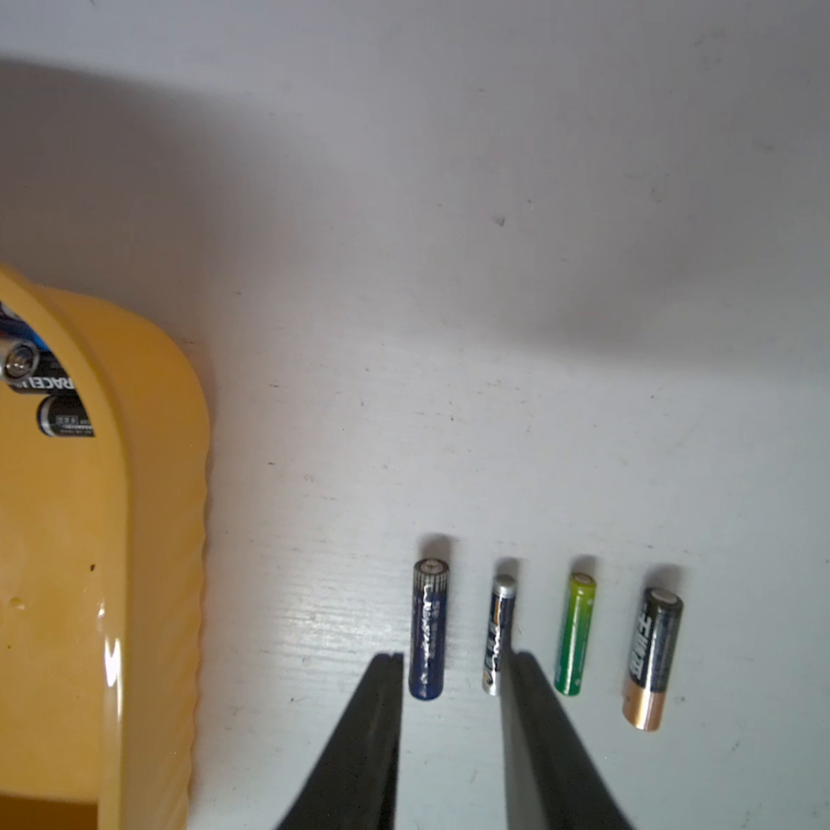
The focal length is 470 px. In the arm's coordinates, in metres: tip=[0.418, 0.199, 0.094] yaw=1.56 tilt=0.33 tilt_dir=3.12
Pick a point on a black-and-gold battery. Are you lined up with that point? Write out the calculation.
Black-and-gold battery: at (660, 612)
Going straight down, the gripper lands at: (446, 526)
Offset right in the picture ≈ 0.077 m
Offset up in the picture ≈ -0.026 m
Picture right, in the arm's axes = (cos(yaw), sin(yaw)) = (cos(1.56), sin(1.56)) = (0.011, 1.000)
Picture up, in the arm's axes = (-sin(yaw), cos(yaw)) = (-1.000, 0.011)
Move = offset right * picture right + offset up * picture up = 0.077 * (0.011, 1.000) + (-0.026) * (-1.000, 0.011) = (0.027, 0.077) m
Goal = tip + move = (0.418, 0.199) + (0.027, 0.077) = (0.445, 0.276) m
Length of the move = sqrt(0.027^2 + 0.077^2) = 0.082 m
Lined up (within 0.02 m)? 0.082 >= 0.02, so no
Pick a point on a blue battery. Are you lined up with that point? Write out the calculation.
Blue battery: at (429, 572)
Going straight down, the gripper lands at: (446, 526)
Offset right in the picture ≈ -0.007 m
Offset up in the picture ≈ -0.012 m
Picture right, in the arm's axes = (cos(yaw), sin(yaw)) = (cos(1.56), sin(1.56)) = (0.011, 1.000)
Picture up, in the arm's axes = (-sin(yaw), cos(yaw)) = (-1.000, 0.011)
Move = offset right * picture right + offset up * picture up = -0.007 * (0.011, 1.000) + (-0.012) * (-1.000, 0.011) = (0.012, -0.007) m
Goal = tip + move = (0.418, 0.199) + (0.012, -0.007) = (0.430, 0.192) m
Length of the move = sqrt(0.012^2 + (-0.007)^2) = 0.014 m
Lined up (within 0.02 m)? 0.014 < 0.02, so yes
